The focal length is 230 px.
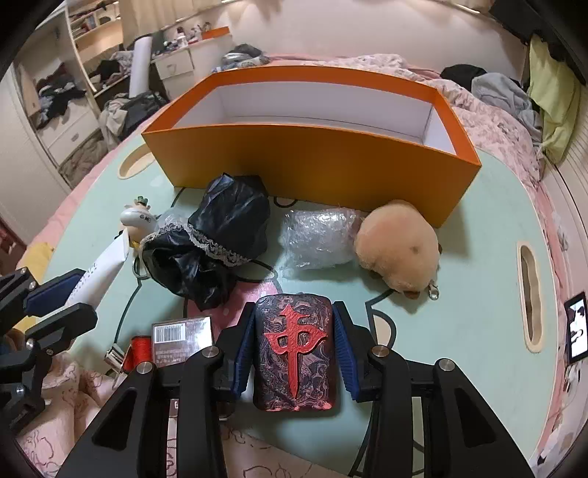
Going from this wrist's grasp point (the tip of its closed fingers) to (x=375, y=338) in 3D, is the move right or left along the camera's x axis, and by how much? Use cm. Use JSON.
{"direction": "right", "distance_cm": 4.5}

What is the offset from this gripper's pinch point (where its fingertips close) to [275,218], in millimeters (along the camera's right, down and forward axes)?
(-14, -59, 33)

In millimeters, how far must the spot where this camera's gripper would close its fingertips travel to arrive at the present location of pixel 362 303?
40

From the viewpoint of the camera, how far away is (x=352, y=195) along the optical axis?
147mm

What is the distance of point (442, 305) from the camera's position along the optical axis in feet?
0.40

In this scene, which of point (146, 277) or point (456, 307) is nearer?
point (456, 307)

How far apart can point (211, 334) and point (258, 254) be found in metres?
0.05

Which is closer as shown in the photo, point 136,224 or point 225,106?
point 136,224

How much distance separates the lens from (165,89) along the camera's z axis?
1.14 metres

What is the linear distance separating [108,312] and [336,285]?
0.594 feet

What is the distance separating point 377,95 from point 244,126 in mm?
149

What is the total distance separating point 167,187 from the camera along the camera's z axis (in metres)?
0.19

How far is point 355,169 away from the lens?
0.12 metres

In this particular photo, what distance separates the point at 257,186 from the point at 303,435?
0.480 feet

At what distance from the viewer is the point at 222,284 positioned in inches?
4.66

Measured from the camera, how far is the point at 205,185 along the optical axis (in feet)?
0.59

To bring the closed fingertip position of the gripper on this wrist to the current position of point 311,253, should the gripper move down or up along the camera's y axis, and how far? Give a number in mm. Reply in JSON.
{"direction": "up", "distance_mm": 35}

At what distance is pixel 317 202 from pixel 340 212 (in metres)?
0.05

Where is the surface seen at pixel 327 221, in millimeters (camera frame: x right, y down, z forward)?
(18, -15, 118)

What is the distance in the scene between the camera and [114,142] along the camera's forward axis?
1.19 m

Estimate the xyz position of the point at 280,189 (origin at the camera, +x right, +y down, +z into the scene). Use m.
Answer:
(-0.010, -0.045, 0.162)

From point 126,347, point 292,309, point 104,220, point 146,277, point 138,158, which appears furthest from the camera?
point 138,158

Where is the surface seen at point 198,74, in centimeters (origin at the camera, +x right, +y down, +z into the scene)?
(-60.3, -111.3, 101.4)

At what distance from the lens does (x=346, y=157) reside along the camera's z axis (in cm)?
11.9

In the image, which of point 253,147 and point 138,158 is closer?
point 253,147

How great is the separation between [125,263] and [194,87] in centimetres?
18.3

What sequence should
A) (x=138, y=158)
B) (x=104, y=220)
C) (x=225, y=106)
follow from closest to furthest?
(x=104, y=220), (x=225, y=106), (x=138, y=158)
